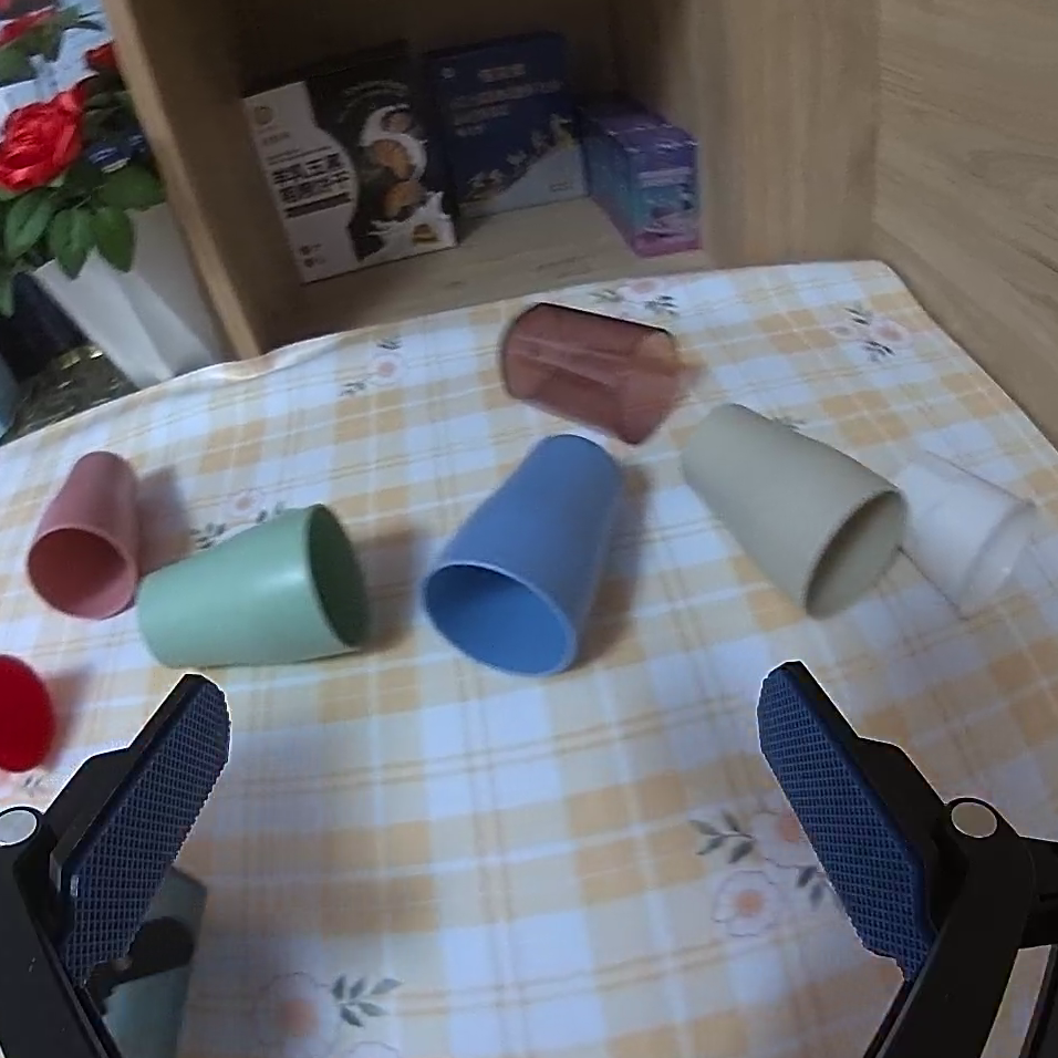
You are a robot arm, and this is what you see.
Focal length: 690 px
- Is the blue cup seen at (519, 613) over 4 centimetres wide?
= Yes
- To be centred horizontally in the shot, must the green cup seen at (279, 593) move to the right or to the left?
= right
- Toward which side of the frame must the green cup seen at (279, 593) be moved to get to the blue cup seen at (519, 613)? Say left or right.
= right
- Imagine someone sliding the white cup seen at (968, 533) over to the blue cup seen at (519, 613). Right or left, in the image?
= left
